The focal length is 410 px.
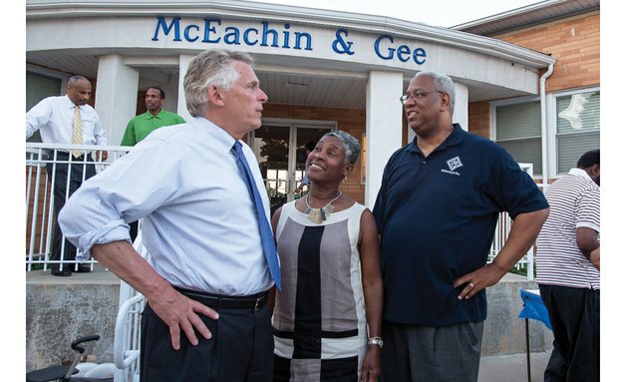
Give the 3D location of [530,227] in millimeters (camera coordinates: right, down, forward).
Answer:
(1031, 172, 1928)

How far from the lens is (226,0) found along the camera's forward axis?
623 cm

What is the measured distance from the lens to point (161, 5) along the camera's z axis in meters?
6.19

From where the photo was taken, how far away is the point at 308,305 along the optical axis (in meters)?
2.04

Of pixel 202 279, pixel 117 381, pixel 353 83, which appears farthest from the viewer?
pixel 353 83

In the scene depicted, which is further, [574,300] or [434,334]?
[574,300]

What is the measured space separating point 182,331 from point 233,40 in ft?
18.8

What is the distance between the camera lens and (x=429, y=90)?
83.0 inches

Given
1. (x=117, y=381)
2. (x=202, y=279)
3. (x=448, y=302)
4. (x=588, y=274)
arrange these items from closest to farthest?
(x=202, y=279), (x=448, y=302), (x=117, y=381), (x=588, y=274)

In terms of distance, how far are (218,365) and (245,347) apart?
115mm

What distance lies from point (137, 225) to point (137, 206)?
350cm

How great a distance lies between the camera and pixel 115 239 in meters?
1.32

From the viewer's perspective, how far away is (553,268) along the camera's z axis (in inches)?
129

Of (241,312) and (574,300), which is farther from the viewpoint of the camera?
(574,300)

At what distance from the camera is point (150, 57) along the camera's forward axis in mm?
6535

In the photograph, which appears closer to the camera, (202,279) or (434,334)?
(202,279)

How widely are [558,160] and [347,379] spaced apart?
7.96 meters

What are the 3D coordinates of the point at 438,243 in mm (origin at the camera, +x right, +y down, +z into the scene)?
(600, 245, 1926)

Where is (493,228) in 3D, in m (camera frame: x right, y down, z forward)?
(0.90, 0.18, 2.01)

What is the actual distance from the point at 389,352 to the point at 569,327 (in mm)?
1972

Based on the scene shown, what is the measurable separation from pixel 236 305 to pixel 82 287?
304 cm

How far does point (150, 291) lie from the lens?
137 cm

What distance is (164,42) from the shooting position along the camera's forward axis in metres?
6.27
